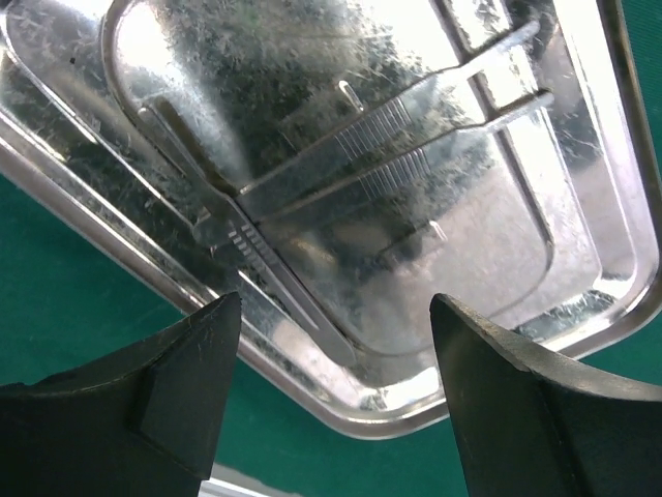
**how far pixel (248, 444) from pixel (555, 135)
Measure in centimeters. Round it.**
About 20 cm.

**how far pixel (138, 433) from pixel (36, 69)
Measure in centimeters. Round it.**
About 10 cm.

**how far pixel (590, 389) from pixel (78, 338)
Measure in centimeters. Round it.**
About 18 cm.

**Distance of pixel (36, 69) from the lens? Measure in centimeters. Round it.**
About 11 cm.

**Which is the more distant of pixel (138, 433) and pixel (248, 444)?**
Pixel (248, 444).

**Estimate depth: pixel (590, 389). Measure in centimeters. Round it.**
About 6 cm.

